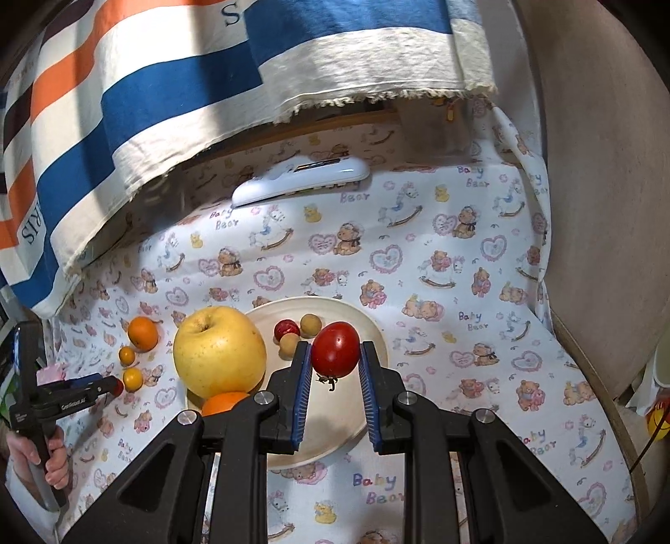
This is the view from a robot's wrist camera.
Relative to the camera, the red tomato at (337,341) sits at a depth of 12.0cm.
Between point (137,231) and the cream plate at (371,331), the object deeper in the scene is point (137,231).
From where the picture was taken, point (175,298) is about 29.1cm away.
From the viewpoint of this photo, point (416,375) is 21.4cm away.
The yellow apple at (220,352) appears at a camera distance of 17.5cm.
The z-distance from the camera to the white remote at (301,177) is 22.0cm.
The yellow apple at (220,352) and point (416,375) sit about 16.7cm from each other.
